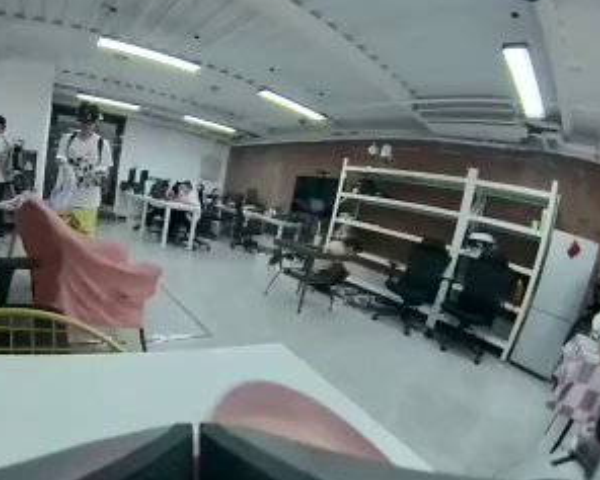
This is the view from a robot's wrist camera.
[request] How much further away from here is the surface at (386, 187) than the surface at (272, 349)? Roughly is fine.
[reply] 16 ft
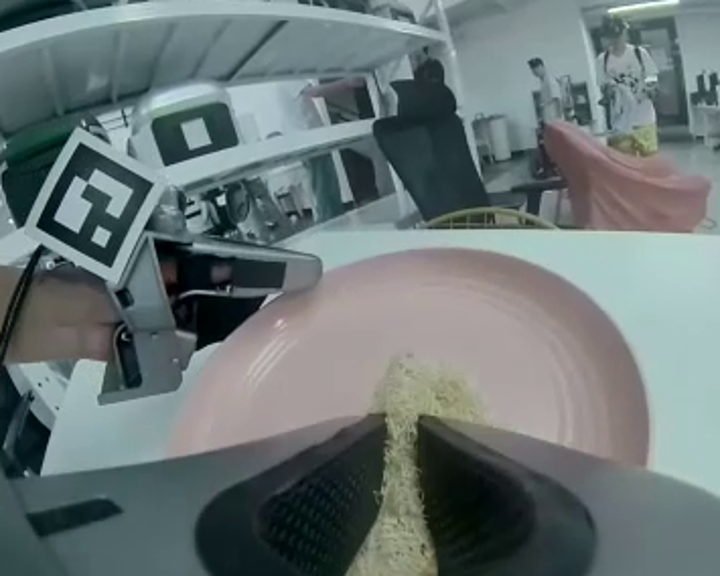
[request] How much further away from here is the surface at (489, 23) than the surface at (477, 191)? Roughly is fine.
[reply] 8 ft
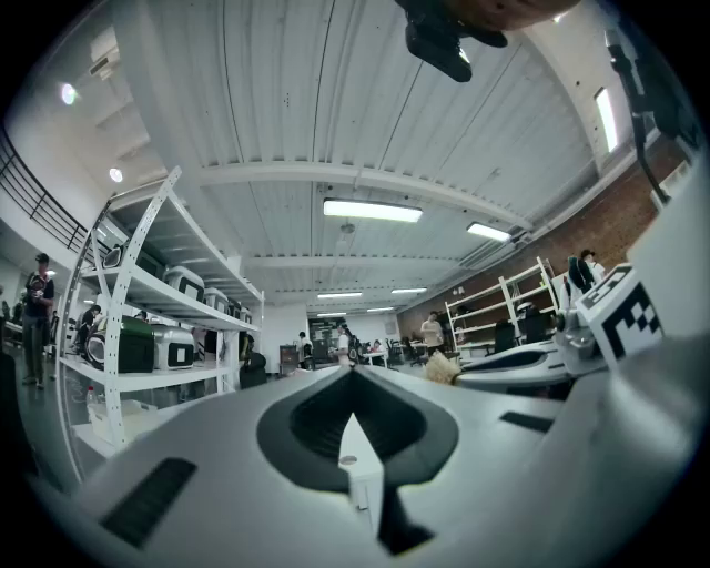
[request] How much further away from here is the surface at (409, 265) than the surface at (247, 257)? Roughly is fine.
[reply] 3 ft
